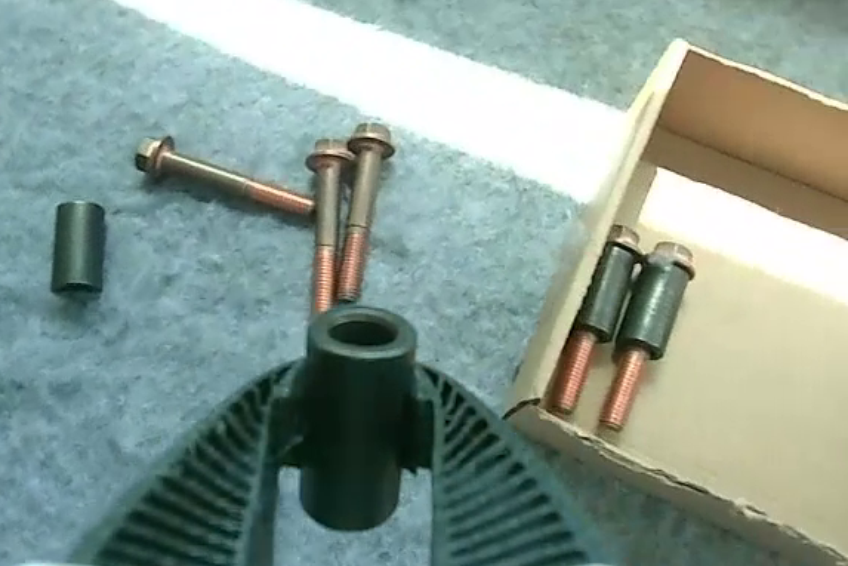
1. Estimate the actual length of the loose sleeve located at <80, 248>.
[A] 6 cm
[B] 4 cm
[B] 4 cm
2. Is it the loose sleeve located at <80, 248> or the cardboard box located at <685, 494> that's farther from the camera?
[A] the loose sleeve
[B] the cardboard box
[A] the loose sleeve
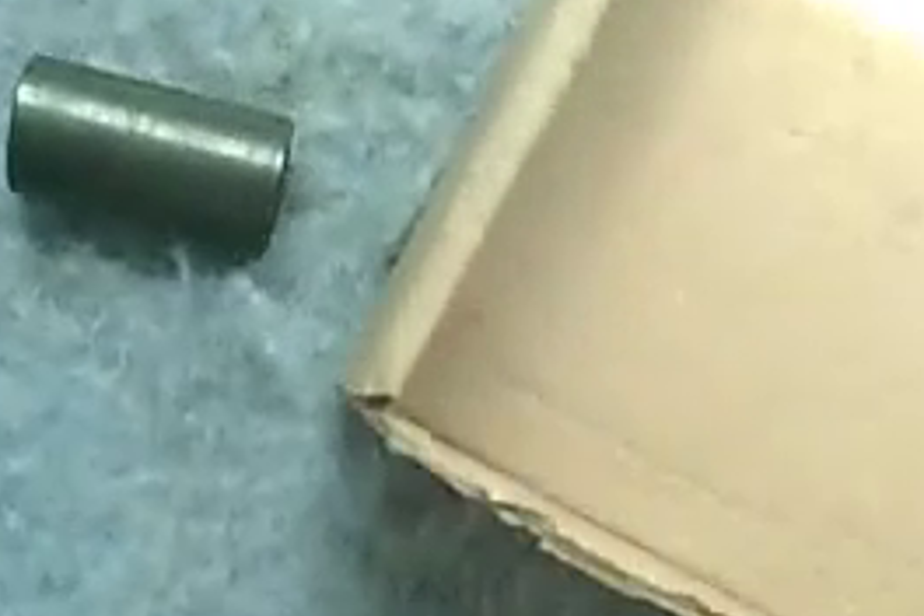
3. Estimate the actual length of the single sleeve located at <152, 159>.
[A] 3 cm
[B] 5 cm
[A] 3 cm
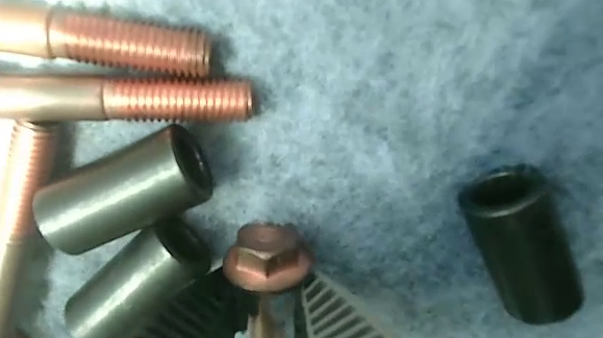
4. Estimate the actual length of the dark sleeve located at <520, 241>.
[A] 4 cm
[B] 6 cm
[A] 4 cm
